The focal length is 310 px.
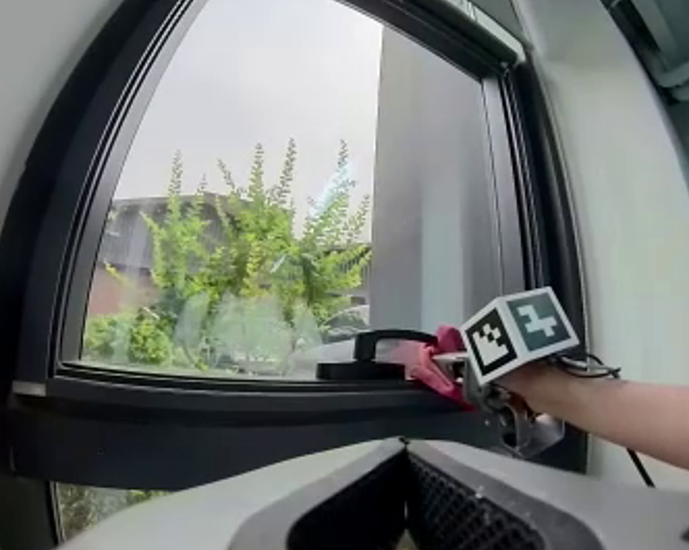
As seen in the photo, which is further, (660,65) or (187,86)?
(660,65)

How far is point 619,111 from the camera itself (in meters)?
0.419

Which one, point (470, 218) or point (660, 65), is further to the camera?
point (660, 65)

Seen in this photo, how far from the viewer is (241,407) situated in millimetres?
271

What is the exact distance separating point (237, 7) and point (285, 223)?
413mm

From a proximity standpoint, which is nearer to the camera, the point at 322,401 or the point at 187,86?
the point at 322,401

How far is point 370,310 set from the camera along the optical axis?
459mm

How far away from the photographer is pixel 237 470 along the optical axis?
266 millimetres

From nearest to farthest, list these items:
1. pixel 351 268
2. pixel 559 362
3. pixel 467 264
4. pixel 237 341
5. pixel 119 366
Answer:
pixel 559 362
pixel 119 366
pixel 237 341
pixel 351 268
pixel 467 264

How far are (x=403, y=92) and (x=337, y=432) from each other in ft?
2.014

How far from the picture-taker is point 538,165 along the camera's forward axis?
1.822 feet

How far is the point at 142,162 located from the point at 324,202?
9.88 inches

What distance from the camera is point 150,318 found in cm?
34.1

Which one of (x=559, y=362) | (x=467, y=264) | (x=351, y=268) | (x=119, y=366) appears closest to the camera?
(x=559, y=362)

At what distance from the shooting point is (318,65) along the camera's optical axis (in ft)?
1.640

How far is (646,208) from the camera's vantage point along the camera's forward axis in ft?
1.221

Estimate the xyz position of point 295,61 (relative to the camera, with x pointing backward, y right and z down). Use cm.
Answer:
(-48.3, -9.4, -36.3)

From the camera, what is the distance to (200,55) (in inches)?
16.42

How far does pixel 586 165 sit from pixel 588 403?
20.11 inches

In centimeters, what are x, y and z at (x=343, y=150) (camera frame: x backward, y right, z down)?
(-49.2, -0.5, -20.2)

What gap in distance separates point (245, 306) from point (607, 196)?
63.2cm

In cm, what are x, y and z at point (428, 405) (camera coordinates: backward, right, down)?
(-35.2, 9.8, 16.0)

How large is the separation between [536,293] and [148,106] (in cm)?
52.3
